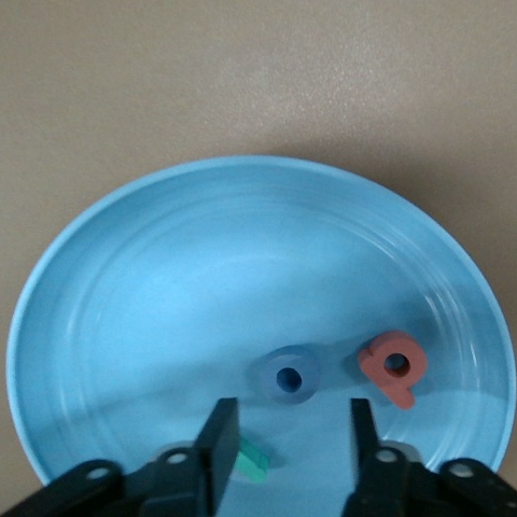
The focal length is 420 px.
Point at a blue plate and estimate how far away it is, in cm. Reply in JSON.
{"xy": [187, 270], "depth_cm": 16.8}
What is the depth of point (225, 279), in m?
0.169
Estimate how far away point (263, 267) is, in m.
0.168
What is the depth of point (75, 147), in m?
0.158
